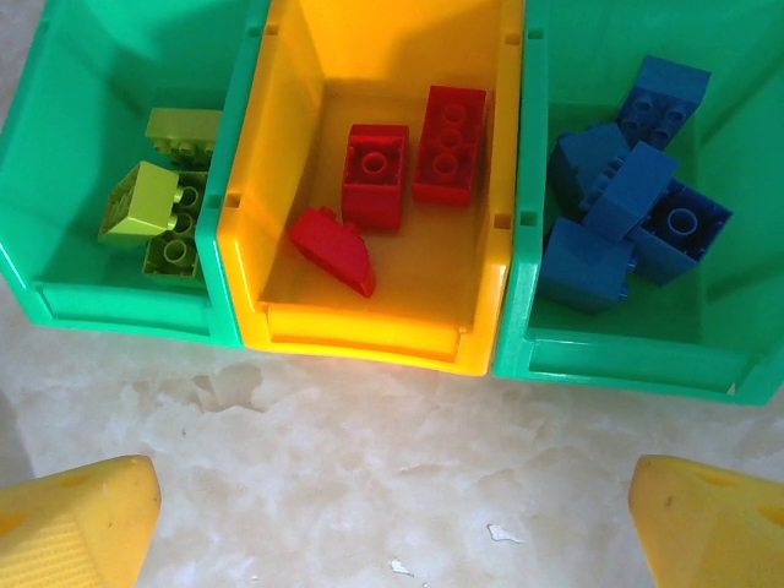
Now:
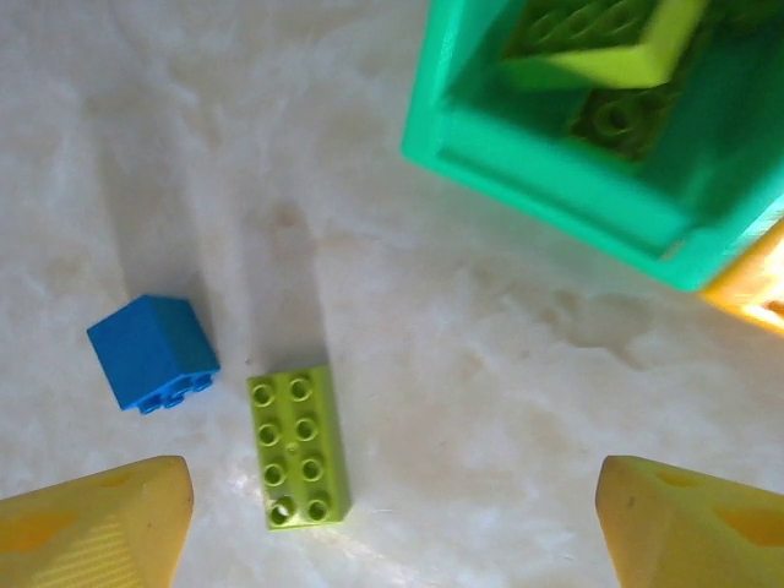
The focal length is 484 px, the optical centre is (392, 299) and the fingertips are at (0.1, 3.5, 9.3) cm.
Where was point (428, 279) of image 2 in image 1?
[103, 404]
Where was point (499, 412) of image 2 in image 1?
[176, 483]
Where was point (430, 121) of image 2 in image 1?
[34, 298]
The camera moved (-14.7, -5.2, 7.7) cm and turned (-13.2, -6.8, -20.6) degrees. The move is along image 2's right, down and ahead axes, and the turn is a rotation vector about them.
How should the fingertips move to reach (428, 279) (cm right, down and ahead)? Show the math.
In image 1: (103, 404)
Lens distortion: small
Without the rotation = (103, 404) rotated by (13.2, 6.8, 20.6) degrees = (177, 199)
Shift in x = 177 - 428 = -251 px
Pixels from centre = 177 - 392 = -215 px
Depth = (focal length * move right - pixels from centre * move ahead) / shift = (484 * (-14.7) - (-215) * 7.7) / (-251) = (-7114.8 - (-1655.5)) / (-251) = -5459.3 / (-251) = 21.8 cm
Right of the camera = (x - centre x) * depth / focal length = (428 - 392) * 21.8 / 484 = 1.6 cm
Down from the camera = (y - centre y) * depth / focal length = (279 - 299) * 21.8 / 484 = -0.9 cm
Offset = (right, down, depth) - fingertips = (1.6, -0.9, 21.8) - (0.1, 3.5, 9.3) = (1.5, -4.4, 12.5) cm
Between the fingers? no
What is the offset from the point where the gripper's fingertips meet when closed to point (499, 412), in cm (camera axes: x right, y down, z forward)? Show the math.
In image 1: (176, 483)
Lens distortion: small
Without the rotation = (176, 483) rotated by (13.2, 6.8, 20.6) degrees = (221, 291)
Shift in x = 221 - 499 = -278 px
Pixels from centre = 221 - 392 = -171 px
Depth = (focal length * move right - pixels from centre * move ahead) / shift = (484 * (-14.7) - (-171) * 7.7) / (-278) = (-7114.8 - (-1316.7)) / (-278) = -5798.1 / (-278) = 20.9 cm
Right of the camera = (x - centre x) * depth / focal length = (499 - 392) * 20.9 / 484 = 4.6 cm
Down from the camera = (y - centre y) * depth / focal length = (412 - 299) * 20.9 / 484 = 4.9 cm
Offset = (right, down, depth) - fingertips = (4.6, 4.9, 20.9) - (0.1, 3.5, 9.3) = (4.5, 1.4, 11.6) cm
Between the fingers? no
